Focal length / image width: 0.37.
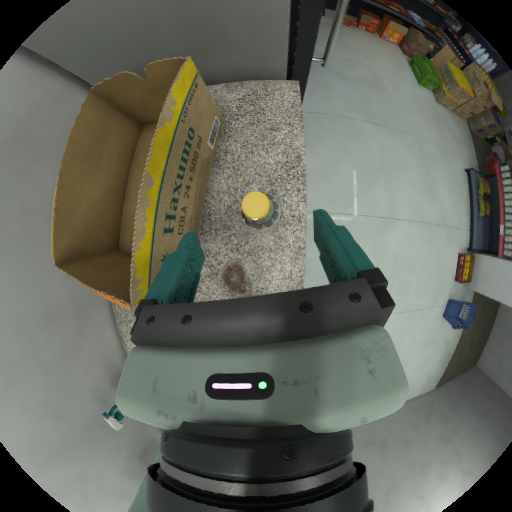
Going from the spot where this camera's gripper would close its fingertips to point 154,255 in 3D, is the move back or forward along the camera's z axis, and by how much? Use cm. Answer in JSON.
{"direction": "forward", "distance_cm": 11.7}

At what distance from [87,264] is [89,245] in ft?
0.24

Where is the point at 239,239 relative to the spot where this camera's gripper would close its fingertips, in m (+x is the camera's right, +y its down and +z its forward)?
(-0.038, -0.021, 0.287)

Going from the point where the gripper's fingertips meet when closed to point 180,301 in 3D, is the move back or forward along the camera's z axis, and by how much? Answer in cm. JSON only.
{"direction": "back", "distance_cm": 4.3}

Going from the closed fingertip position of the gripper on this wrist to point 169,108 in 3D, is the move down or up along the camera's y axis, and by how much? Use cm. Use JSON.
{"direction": "up", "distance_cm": 18.9}

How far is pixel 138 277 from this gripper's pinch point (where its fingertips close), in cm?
19.2

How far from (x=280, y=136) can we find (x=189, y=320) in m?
0.46

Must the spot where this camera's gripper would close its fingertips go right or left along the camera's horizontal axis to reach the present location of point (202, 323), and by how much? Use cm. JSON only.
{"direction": "left", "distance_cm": 1.8}

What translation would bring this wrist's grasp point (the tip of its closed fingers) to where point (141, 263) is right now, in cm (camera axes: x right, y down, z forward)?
(-16.2, 2.8, 8.5)

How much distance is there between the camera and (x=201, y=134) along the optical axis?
0.31m

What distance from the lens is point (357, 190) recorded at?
3.990 ft

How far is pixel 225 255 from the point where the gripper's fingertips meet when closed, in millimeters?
305

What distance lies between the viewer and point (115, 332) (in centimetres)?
51.6

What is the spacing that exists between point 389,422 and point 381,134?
3104 mm

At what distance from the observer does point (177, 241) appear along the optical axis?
0.34m

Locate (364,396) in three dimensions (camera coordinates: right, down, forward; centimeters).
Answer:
(2.7, 3.5, 3.2)

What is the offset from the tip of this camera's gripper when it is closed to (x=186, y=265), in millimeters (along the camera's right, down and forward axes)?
(-47, 24, -27)

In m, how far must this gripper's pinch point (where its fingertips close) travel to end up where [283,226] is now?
0.29

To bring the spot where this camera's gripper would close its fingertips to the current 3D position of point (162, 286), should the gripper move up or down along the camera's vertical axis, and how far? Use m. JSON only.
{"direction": "down", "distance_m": 0.035}

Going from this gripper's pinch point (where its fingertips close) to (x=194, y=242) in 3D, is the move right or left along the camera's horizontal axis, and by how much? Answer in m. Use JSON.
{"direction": "left", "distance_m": 0.048}
